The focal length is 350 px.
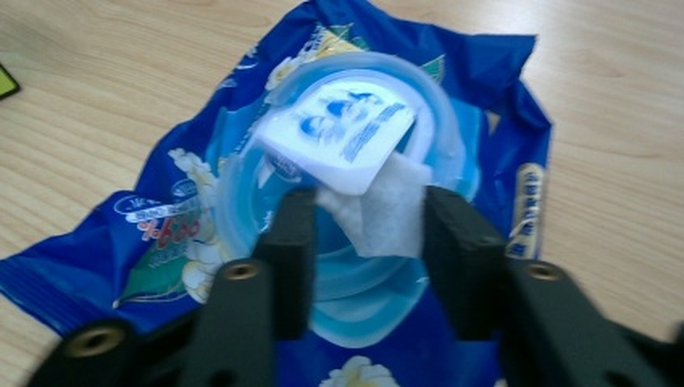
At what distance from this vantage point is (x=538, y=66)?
217mm

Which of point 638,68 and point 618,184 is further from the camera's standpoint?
point 638,68

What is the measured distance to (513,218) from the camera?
14.7cm

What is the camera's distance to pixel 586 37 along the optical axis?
23.7 centimetres

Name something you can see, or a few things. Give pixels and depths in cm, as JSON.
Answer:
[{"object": "white wipe", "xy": [384, 213], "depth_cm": 9.7}, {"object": "crumpled blue wipes pack", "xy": [499, 121], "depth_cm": 17.3}]

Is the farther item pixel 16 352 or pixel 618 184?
pixel 618 184

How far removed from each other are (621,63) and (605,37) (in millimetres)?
27

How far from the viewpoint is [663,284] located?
14.7cm

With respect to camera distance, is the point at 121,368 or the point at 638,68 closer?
the point at 121,368

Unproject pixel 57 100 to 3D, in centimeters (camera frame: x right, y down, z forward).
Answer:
(-14.2, -4.6, 17.5)

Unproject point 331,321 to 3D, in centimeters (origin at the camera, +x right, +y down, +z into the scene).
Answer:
(-0.3, 4.3, 11.6)

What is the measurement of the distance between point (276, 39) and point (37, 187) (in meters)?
0.127

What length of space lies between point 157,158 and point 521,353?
0.479 feet

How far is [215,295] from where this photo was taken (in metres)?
0.061

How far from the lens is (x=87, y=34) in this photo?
20.2 centimetres

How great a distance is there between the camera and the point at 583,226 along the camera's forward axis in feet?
0.521

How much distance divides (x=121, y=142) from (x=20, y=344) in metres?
0.088

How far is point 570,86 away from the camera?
20.9 centimetres
